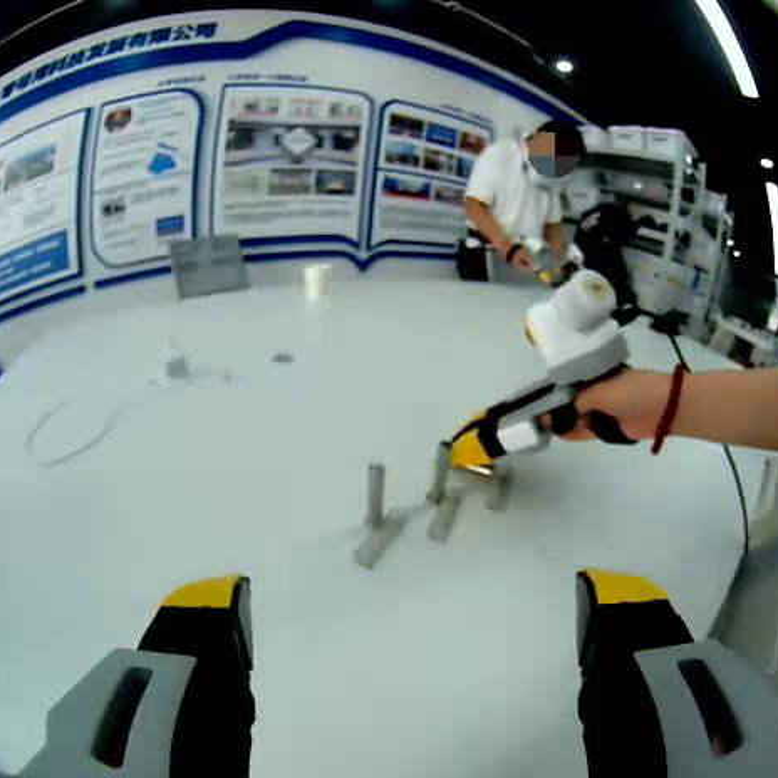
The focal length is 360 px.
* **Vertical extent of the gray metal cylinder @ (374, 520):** 6 cm.
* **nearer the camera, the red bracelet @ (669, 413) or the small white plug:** The red bracelet.
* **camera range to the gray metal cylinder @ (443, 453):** 27 cm.
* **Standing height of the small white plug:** 4 cm.
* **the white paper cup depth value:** 87 cm.
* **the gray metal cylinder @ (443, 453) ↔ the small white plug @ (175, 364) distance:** 39 cm.
